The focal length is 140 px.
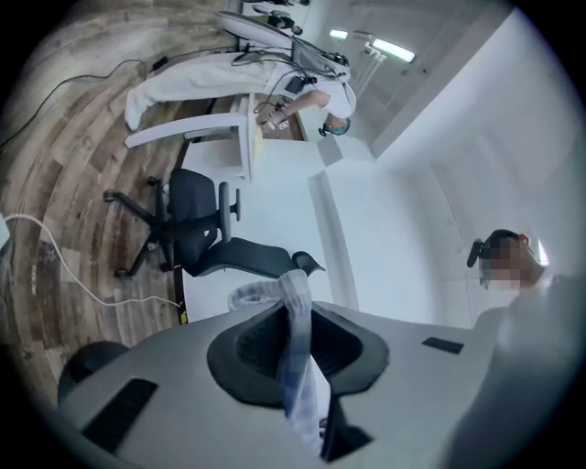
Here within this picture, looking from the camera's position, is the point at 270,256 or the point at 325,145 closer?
the point at 270,256

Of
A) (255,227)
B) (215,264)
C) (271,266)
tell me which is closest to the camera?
(215,264)

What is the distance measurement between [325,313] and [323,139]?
1725 millimetres

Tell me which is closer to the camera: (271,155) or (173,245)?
(173,245)

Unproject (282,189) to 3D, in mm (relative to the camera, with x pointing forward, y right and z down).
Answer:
(1308, -114, -430)

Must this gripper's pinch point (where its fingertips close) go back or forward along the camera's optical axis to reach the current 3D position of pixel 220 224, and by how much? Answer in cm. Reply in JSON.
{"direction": "forward", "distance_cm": 37.2}

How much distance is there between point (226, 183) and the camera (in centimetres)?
46.3

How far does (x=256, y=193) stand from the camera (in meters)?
1.23

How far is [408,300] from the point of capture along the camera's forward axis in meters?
1.16

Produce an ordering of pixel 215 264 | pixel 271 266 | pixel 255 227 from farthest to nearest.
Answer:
pixel 255 227 → pixel 271 266 → pixel 215 264

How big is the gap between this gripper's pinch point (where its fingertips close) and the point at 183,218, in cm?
61.4

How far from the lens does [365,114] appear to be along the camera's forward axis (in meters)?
2.05

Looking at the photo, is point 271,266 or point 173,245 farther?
point 271,266

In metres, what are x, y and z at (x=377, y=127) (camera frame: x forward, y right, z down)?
(1.878, 1.475, -1.870)

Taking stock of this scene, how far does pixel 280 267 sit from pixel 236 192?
0.62 metres

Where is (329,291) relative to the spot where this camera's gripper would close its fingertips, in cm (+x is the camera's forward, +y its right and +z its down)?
(103.5, 29.9, 46.0)

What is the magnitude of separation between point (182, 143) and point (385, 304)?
257.1 centimetres

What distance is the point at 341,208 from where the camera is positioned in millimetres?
1254

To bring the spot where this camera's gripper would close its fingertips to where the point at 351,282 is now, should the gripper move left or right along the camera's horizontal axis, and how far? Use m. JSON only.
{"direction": "right", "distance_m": 0.486}

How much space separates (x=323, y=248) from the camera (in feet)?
4.08

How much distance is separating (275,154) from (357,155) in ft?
2.84

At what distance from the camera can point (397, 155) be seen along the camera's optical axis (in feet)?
4.28

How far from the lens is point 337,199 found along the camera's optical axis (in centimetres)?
127.5

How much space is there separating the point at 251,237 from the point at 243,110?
86.8 cm

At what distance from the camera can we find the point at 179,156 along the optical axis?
1.01 m

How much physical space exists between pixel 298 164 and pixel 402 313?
1850 mm

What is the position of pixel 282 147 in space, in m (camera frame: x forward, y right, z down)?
(1.282, -0.120, -0.884)
